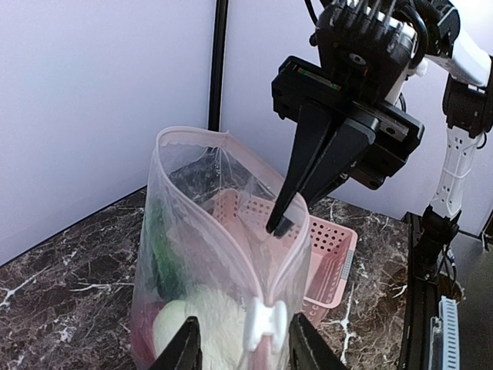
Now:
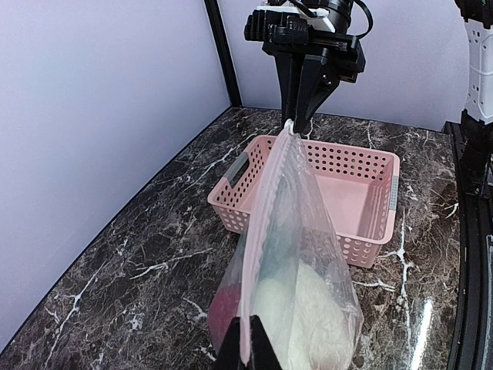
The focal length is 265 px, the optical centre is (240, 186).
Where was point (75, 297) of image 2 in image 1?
[8, 291]
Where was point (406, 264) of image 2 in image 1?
[348, 334]
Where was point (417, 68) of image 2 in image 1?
hidden
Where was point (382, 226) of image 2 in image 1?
[330, 294]
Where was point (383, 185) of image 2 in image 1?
[337, 258]
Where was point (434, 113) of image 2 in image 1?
[395, 204]
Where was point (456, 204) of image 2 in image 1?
[404, 286]
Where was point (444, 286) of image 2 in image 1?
[384, 358]
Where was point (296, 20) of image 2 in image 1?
moved
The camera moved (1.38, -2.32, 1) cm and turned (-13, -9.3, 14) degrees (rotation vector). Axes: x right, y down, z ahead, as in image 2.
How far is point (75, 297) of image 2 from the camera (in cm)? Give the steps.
Same point in image 1: (8, 291)
Lens distortion: too large to triangulate
Depth by eye ~ 43.2 cm
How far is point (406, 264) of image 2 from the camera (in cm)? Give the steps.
Same point in image 1: (348, 334)
Lens distortion: too large to triangulate
Depth by eye ~ 34.9 cm
